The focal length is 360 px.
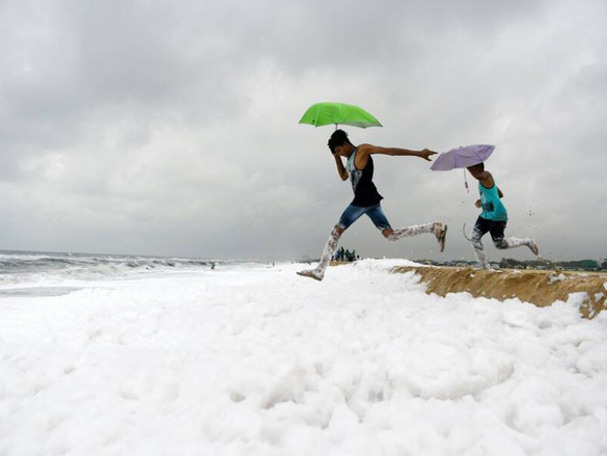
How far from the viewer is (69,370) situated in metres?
2.40

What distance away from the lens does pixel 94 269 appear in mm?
22259

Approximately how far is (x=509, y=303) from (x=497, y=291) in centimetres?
43

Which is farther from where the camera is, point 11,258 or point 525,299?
point 11,258

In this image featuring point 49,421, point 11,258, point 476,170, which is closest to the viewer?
point 49,421

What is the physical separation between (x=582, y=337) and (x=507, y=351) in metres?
0.49

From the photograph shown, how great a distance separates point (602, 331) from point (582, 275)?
105cm

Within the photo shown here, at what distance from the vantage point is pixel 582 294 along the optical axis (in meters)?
2.78

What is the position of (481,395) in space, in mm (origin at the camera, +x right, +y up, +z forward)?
(923, -863, 1898)

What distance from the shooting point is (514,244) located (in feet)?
19.9

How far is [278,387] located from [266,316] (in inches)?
61.8

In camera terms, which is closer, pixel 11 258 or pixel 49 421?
pixel 49 421

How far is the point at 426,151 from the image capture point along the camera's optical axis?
15.6ft

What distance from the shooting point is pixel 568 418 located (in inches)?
66.2

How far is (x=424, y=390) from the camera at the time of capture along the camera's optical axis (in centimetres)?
193

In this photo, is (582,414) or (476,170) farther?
(476,170)

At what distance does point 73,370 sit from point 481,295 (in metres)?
3.65

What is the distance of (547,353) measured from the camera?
2.19m

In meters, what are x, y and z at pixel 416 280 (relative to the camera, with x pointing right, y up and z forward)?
(1.74, -0.81, 5.63)

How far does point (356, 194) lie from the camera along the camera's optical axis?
5.03 m

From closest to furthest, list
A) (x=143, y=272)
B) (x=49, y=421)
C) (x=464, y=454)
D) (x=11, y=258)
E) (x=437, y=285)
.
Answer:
(x=464, y=454), (x=49, y=421), (x=437, y=285), (x=143, y=272), (x=11, y=258)

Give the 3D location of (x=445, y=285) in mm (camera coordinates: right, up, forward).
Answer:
(1740, -697, 4488)

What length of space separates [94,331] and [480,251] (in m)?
5.87
